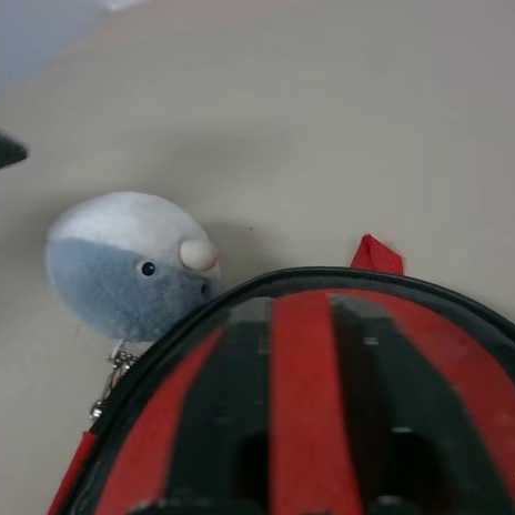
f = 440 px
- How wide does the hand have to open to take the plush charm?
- about 6.4cm
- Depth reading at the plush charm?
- about 17.5cm
